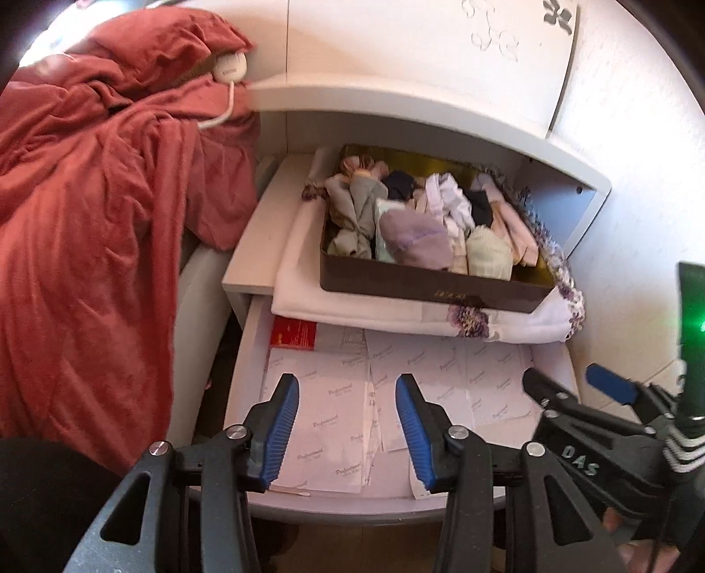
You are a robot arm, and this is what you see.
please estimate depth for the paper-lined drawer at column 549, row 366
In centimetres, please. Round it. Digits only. 35
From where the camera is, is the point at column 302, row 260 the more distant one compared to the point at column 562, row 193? Nope
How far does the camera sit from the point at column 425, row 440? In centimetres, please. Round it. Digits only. 7
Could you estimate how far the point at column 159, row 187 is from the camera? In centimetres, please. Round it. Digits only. 18
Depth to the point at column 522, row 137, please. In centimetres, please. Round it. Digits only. 24
